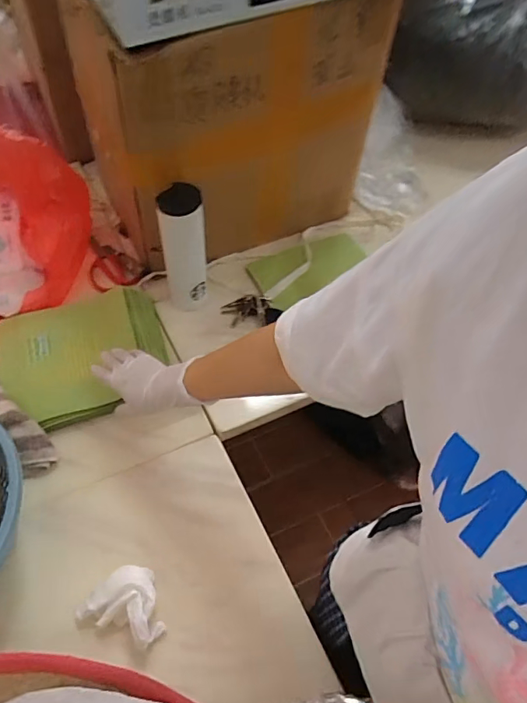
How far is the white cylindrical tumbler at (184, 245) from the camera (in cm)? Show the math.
Opposite edges: (176, 182), (194, 308)
Actual size ~ 20.9 cm
Size in pixels = sqrt((194 - 176)**2 + (308 - 182)**2) = 127 px
Focal length ~ 470 px
Distance = focal length * actual size / size in pixels = 470 * 20.9 / 127 = 77.3 cm
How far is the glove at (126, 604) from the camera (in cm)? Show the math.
Opposite edges: (77, 622), (163, 622)
Actual size ~ 10.6 cm
Size in pixels = 163 - 77 = 86 px
Distance = focal length * actual size / size in pixels = 470 * 10.6 / 86 = 57.9 cm
